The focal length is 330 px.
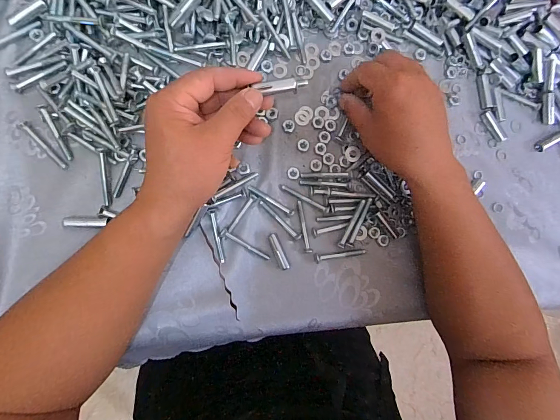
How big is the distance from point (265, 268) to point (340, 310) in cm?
9.3

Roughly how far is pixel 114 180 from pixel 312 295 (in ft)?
0.767

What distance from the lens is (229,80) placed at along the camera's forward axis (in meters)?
0.274

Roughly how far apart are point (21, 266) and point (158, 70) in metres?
0.229

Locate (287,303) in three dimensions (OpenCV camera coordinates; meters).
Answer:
(0.009, 0.099, 0.352)

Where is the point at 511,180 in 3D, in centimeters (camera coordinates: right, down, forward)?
(27.8, -3.5, 38.4)

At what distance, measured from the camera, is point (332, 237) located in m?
0.353

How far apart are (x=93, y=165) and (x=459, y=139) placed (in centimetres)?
39.8

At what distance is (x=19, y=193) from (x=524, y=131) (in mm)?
554

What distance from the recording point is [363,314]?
0.359m

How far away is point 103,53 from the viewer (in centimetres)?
33.4

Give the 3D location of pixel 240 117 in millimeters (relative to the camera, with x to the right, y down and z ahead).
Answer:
(-31, -73, 267)

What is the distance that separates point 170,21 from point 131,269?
24.9 centimetres

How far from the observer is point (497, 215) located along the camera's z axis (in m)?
0.377

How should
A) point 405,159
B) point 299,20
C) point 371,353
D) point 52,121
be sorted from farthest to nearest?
point 371,353
point 299,20
point 52,121
point 405,159

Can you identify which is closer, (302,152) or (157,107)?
(157,107)

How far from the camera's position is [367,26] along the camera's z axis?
36.7cm

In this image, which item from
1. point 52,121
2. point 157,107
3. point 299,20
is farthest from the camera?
point 299,20

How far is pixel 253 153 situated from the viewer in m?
0.355

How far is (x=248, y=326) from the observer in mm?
344

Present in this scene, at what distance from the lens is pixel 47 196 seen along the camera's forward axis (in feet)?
1.101

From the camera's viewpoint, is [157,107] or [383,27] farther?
[383,27]

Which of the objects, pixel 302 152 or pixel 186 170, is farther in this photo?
pixel 302 152
